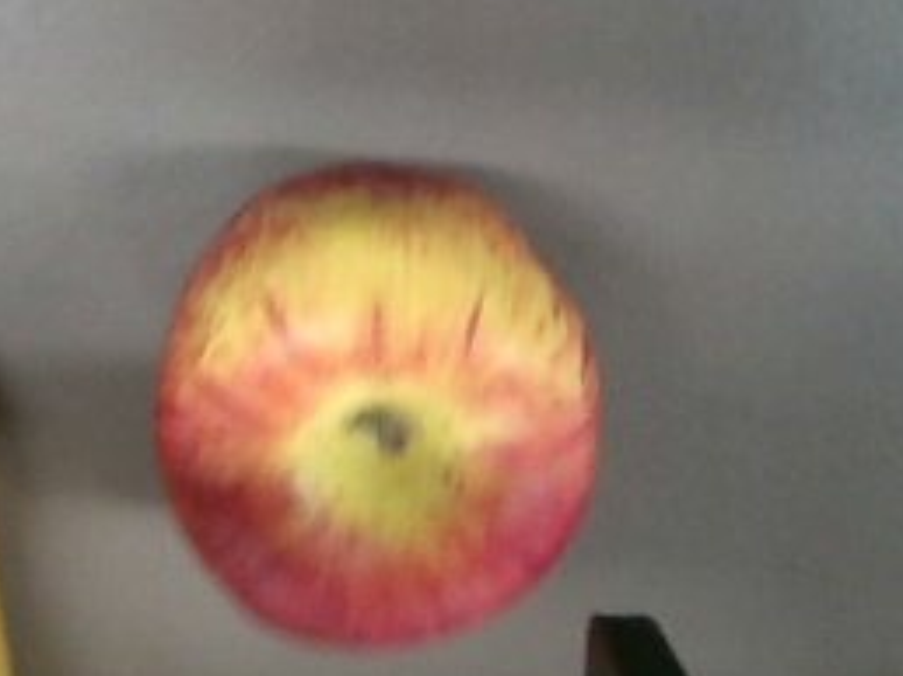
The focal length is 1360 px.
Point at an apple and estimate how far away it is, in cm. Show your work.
Position in the image: (379, 387)
Endpoints: (159, 406), (600, 406)
Apparent size = 600 − 159 = 441 px
Actual size ≈ 6.6 cm
Distance from the camera = focal length × actual size / apparent size = 1360 × 6.6 / 441 = 20.4 cm
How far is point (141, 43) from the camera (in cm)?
25.3
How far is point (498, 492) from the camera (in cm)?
20.1
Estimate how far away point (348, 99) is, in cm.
25.4
